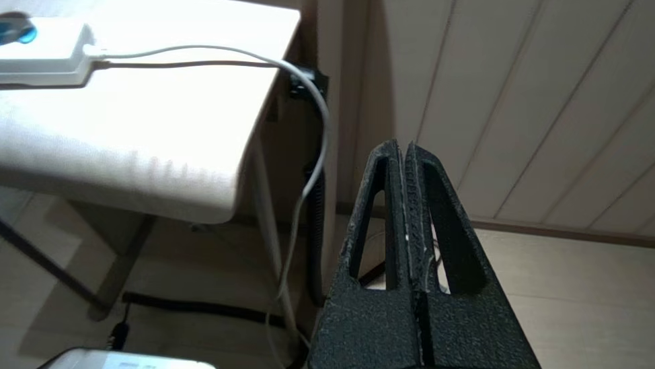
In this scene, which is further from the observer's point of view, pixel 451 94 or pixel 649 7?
pixel 451 94

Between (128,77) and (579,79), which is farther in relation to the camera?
(579,79)

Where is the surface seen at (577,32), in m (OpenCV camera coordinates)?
(0.386, -0.234, 0.631)

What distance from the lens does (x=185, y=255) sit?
3.592 feet

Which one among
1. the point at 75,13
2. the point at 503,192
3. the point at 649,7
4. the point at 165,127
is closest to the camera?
the point at 165,127

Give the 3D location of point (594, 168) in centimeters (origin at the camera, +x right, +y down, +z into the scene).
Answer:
(57.8, -3.5, 88.8)

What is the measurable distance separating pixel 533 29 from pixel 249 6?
0.45 m

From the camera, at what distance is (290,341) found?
0.98 metres

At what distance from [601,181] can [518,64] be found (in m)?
0.42

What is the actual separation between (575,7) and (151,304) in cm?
101.2

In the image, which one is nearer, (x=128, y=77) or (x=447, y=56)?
(x=128, y=77)

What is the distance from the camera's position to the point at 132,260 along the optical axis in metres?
1.08

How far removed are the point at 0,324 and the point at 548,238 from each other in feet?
4.26

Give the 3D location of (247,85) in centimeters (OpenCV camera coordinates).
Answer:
(-6.4, -8.1, 36.2)

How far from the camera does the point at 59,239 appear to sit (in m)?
1.11

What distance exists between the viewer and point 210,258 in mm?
1091

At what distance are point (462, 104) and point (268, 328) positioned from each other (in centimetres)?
63.4

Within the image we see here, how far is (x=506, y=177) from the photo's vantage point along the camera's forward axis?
956mm

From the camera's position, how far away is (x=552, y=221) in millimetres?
1087

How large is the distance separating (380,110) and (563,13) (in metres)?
0.35

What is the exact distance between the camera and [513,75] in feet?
2.36

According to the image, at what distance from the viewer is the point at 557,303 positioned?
1.02 metres

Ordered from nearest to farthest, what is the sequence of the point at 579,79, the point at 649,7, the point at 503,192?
the point at 649,7
the point at 579,79
the point at 503,192
